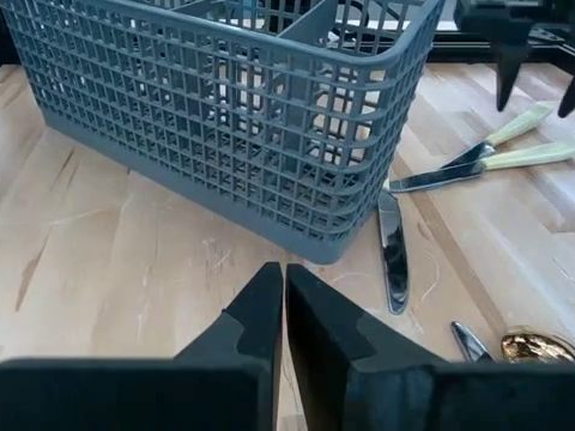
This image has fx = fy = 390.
range the steel knife at (392,254) to the surface at (169,157): 163 mm
true distance the surface at (468,119) to the surface at (306,172): 275 mm
the surface at (306,172) or the steel knife at (392,254) in front: the surface at (306,172)
